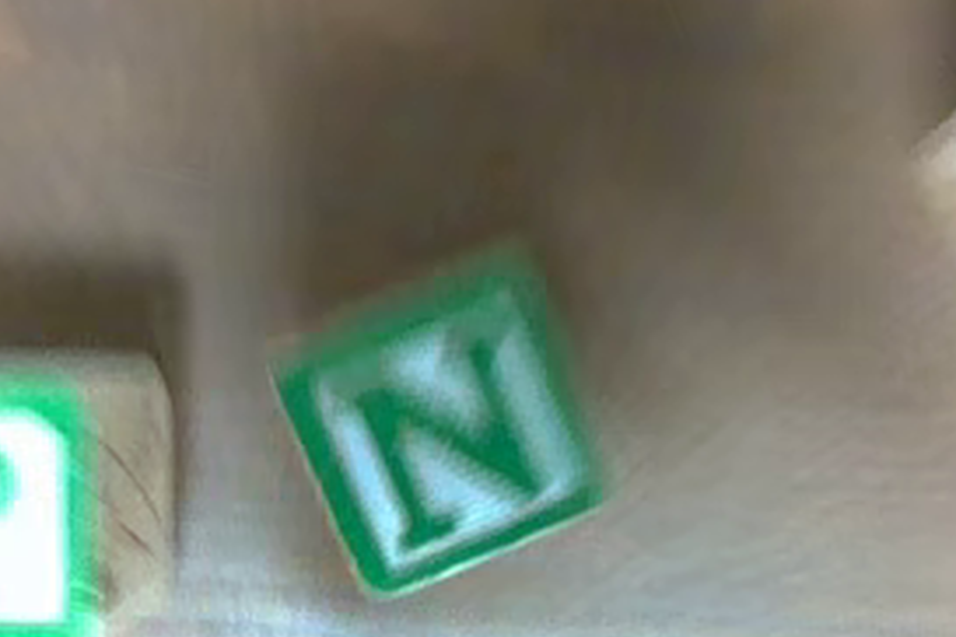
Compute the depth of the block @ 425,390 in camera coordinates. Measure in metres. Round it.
0.12 m

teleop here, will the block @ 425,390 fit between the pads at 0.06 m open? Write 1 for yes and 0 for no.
1

